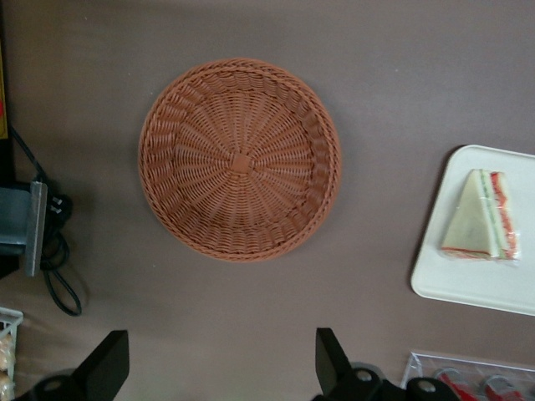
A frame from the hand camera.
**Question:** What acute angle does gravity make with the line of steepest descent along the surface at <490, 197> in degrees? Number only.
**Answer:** 44

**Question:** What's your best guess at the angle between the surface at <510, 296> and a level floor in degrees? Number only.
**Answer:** 0

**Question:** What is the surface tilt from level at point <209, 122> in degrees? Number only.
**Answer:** 3

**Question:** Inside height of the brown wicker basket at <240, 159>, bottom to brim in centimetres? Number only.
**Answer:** 4

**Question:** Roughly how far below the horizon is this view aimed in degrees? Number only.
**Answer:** 76

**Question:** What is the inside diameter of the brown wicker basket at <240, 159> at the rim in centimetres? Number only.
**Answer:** 27

